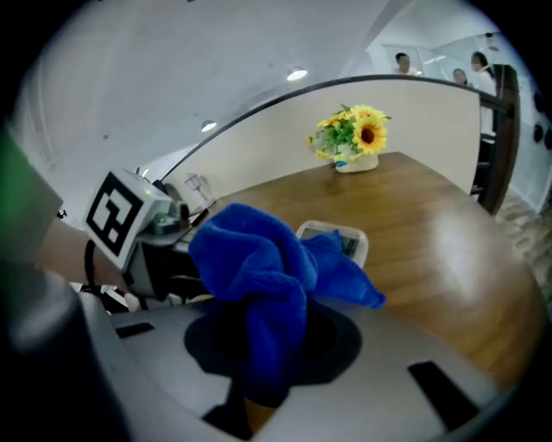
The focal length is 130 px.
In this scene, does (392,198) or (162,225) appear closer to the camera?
(162,225)

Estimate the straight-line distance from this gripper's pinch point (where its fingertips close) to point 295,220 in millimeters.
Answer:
166

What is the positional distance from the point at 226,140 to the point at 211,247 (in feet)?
1.79

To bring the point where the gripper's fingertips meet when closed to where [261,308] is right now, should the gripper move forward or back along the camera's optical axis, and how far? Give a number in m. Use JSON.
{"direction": "back", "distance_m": 0.038}

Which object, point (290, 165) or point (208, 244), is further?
point (290, 165)

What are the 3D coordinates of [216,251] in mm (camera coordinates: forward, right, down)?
(77, -38, 18)

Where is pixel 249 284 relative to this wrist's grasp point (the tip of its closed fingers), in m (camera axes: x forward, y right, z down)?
(-0.040, -0.008, -0.019)

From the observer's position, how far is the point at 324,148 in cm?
32.2

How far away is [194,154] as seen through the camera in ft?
1.71

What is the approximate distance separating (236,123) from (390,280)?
599 mm

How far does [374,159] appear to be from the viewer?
0.918 feet

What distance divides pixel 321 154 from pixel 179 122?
17.331ft

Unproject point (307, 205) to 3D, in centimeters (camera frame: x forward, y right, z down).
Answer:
(28.0, 6.7, -3.7)

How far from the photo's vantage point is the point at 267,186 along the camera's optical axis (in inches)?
18.98

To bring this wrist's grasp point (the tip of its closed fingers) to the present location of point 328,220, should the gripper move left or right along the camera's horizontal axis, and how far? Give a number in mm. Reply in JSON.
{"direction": "right", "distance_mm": 97}

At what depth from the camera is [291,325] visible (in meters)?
0.06

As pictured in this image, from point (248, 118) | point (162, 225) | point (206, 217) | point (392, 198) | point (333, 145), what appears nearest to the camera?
point (162, 225)

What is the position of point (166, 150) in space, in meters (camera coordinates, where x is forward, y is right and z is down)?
(3.483, -3.955, -2.583)

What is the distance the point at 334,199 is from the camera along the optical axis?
260mm

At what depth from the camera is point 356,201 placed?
0.742ft

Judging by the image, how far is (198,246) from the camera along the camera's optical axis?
0.257 feet

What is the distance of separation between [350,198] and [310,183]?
150 millimetres

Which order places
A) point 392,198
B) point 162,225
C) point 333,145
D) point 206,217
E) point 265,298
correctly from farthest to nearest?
point 206,217 → point 333,145 → point 392,198 → point 162,225 → point 265,298

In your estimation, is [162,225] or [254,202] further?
[254,202]

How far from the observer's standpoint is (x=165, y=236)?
0.307ft

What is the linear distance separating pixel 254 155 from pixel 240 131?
0.11m

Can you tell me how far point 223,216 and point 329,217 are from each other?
19.1 centimetres
